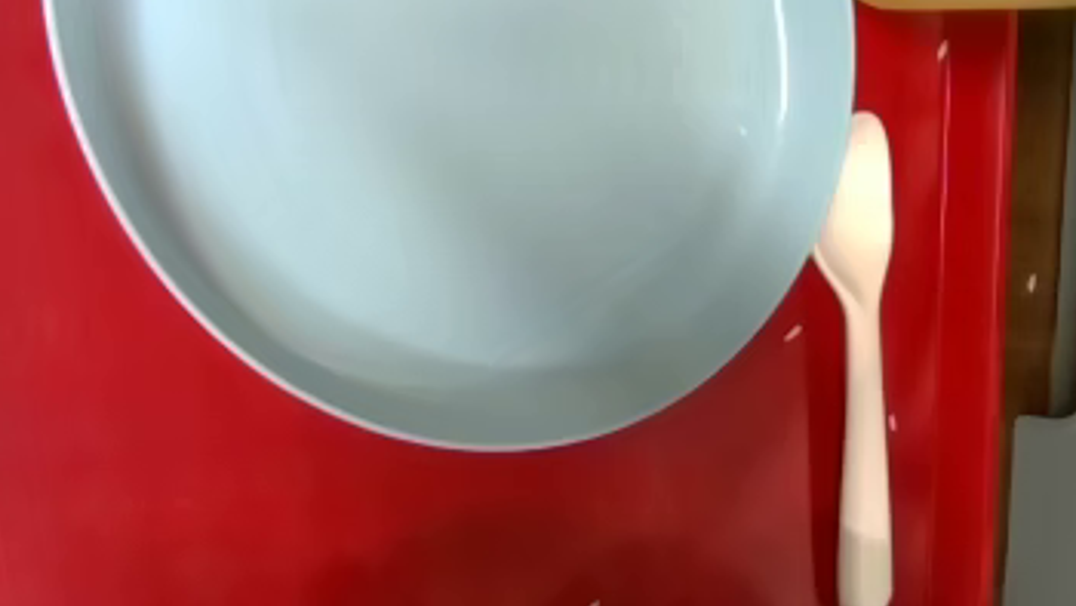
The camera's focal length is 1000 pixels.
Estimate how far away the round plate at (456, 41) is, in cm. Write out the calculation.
Physical span ≈ 17.7 cm
Edges: (75, 124), (846, 124)
Span in pixels = 846 − 75 = 771 px
Depth = focal length × physical span / span in pixels = 1000 × 17.7 / 771 = 23.0 cm
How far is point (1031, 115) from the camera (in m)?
0.340
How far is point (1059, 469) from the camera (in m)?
0.344
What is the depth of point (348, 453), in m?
0.229
